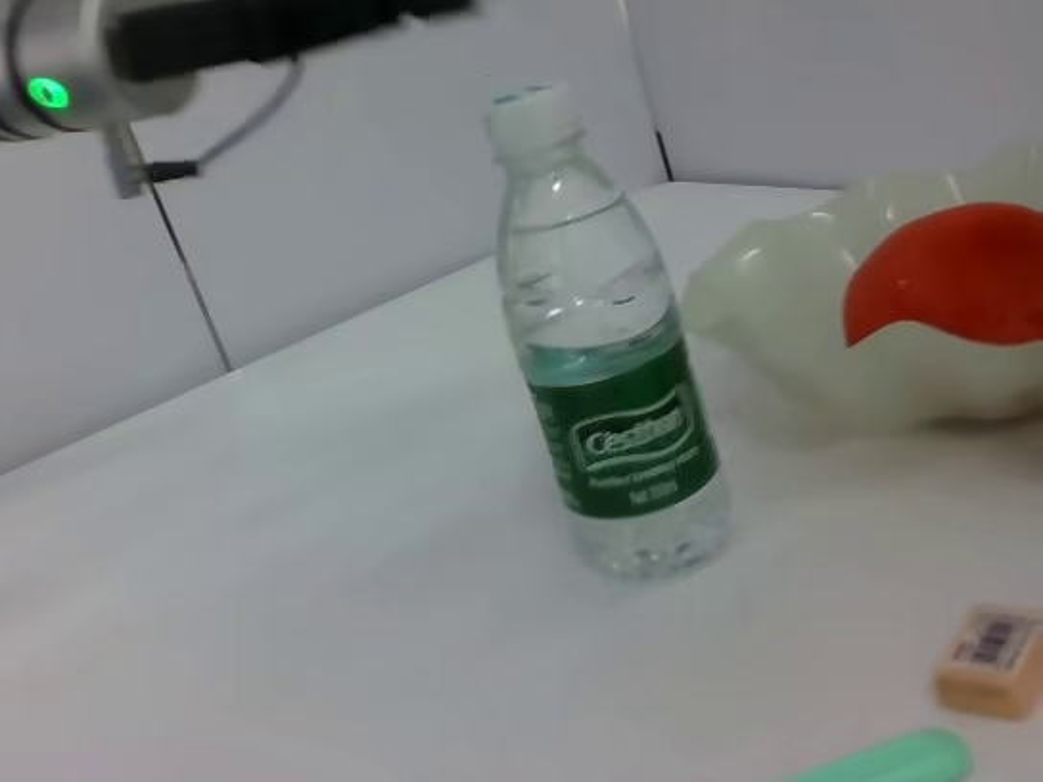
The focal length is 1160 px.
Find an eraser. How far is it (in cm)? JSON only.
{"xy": [990, 656], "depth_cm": 30.9}
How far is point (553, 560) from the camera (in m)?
0.46
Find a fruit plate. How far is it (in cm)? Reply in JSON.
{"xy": [783, 313], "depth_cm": 54.7}
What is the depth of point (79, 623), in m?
0.55
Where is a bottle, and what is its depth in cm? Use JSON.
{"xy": [614, 380], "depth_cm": 39.1}
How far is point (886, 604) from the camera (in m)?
0.36
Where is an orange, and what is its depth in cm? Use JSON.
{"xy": [948, 275], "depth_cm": 44.5}
